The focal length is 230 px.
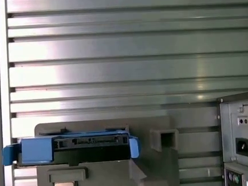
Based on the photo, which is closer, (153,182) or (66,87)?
(153,182)

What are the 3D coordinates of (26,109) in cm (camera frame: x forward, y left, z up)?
(34.1, 15.2, -2.5)

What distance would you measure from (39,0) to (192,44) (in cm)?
25.4

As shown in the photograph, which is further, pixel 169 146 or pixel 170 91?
pixel 170 91

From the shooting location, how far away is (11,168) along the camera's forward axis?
326 mm

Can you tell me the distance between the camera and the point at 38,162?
7.19 inches

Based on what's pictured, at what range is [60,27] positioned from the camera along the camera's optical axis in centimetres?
36.1

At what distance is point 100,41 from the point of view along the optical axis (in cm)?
36.5

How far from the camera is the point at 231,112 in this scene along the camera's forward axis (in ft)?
1.167

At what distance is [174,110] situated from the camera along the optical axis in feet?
1.196

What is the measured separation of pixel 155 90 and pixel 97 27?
0.135 meters

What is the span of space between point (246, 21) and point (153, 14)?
154 mm

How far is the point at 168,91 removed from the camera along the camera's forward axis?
367 mm

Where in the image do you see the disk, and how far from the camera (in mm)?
[74,147], 193 mm

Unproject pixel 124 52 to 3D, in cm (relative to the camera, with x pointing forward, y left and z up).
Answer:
(36.7, 0.1, 6.3)

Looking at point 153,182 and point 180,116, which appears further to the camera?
point 180,116

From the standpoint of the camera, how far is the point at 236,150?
1.114ft

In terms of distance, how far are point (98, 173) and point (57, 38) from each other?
0.720 feet
